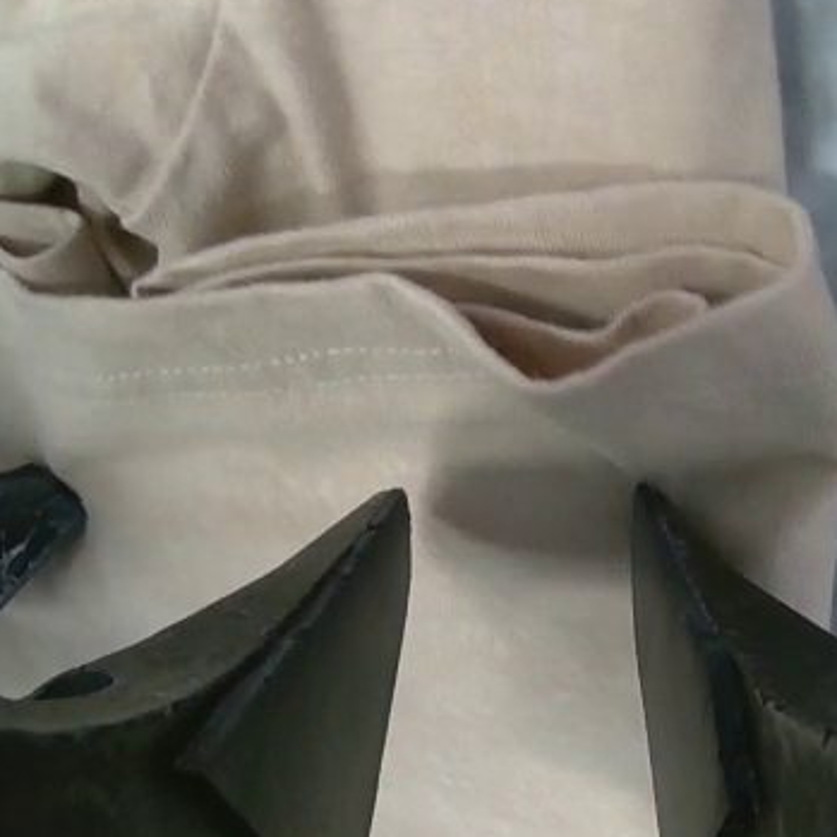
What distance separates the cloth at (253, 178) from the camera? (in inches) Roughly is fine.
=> 6 inches from the camera.
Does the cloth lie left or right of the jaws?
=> Left, judging by the image.
